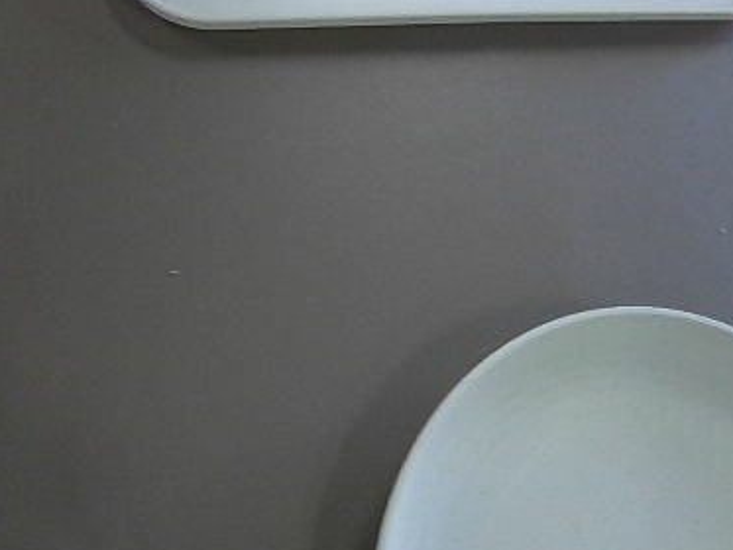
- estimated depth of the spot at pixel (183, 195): 343 millimetres
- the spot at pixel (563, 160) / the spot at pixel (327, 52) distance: 107 millimetres
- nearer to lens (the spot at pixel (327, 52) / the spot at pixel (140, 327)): the spot at pixel (140, 327)
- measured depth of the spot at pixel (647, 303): 362 millimetres
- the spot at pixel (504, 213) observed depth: 364 millimetres
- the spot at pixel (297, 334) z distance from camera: 333 millimetres
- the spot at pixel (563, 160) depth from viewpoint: 377 millimetres
